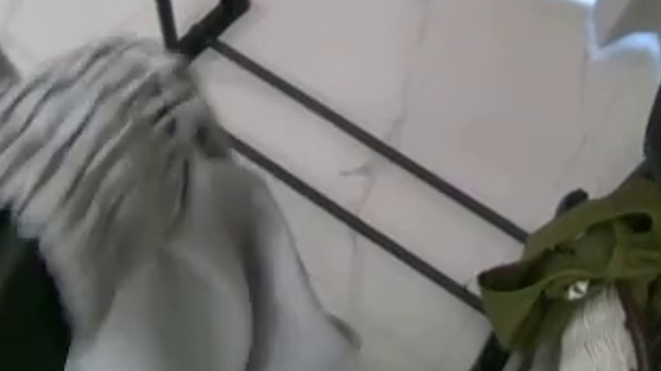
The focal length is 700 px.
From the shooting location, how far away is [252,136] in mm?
1200

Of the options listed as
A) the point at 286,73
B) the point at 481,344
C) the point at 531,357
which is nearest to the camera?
the point at 531,357

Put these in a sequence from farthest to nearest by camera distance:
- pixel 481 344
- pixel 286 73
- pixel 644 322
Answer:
pixel 286 73, pixel 481 344, pixel 644 322

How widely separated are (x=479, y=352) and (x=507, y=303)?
361 millimetres

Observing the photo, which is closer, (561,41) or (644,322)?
(644,322)

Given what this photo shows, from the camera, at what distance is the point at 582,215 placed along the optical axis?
681 mm

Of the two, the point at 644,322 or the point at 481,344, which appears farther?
the point at 481,344

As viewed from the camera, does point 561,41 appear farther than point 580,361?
Yes

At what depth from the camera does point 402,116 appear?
124.3cm

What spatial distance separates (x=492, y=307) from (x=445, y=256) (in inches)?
14.77

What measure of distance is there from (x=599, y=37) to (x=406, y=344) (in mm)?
737

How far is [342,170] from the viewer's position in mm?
1181

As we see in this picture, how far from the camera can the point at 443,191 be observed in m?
1.172

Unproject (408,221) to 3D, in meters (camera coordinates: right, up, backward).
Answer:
(0.128, -0.058, -1.150)

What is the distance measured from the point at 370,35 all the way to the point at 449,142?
0.269 metres

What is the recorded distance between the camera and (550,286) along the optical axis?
0.674 m

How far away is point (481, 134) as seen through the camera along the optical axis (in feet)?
4.067

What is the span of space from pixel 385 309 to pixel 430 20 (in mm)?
595

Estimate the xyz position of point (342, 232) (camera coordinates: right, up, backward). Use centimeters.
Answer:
(1.9, -7.4, -113.1)

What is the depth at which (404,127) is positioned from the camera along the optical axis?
4.046 ft

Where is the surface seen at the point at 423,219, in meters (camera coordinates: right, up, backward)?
(0.153, -0.055, -1.154)

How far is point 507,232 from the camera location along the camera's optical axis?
1.147 meters

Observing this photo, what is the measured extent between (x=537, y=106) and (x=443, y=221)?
0.313 metres
